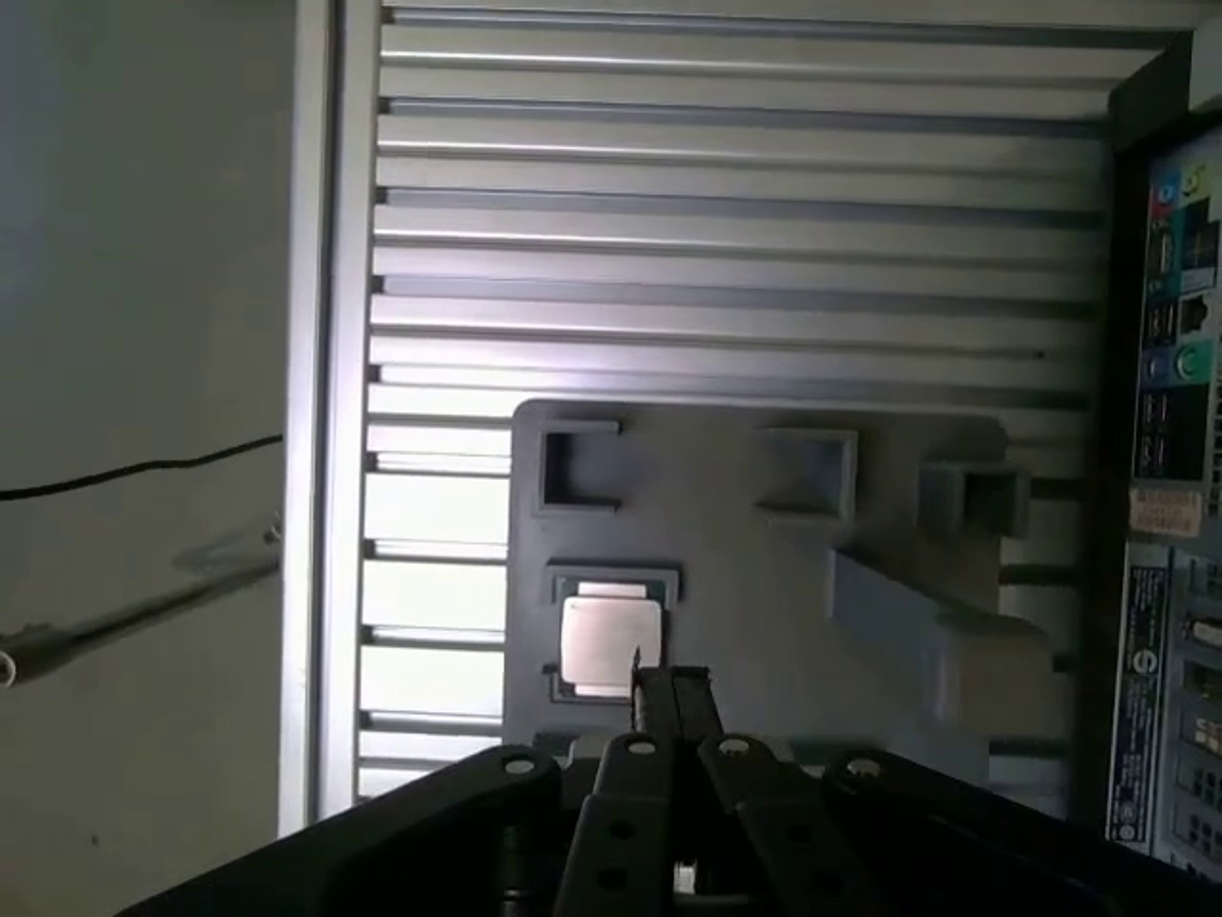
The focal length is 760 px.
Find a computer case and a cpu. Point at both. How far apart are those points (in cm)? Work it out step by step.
Computer case: at (1165, 478), depth ≈ 29.6 cm
Cpu: at (606, 642), depth ≈ 32.0 cm
Gap in the image plane ≈ 23.3 cm
Depth gap = 32.0 − 29.6 = 2.4 cm
Total distance = √(gap in the image plane² + depth gap²) = √(23.3² + 2.4²) = 23.4 cm
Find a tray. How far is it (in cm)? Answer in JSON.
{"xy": [764, 593], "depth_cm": 33.3}
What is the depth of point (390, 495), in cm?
34.2
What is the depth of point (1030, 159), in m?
0.331
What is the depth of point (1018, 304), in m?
0.334
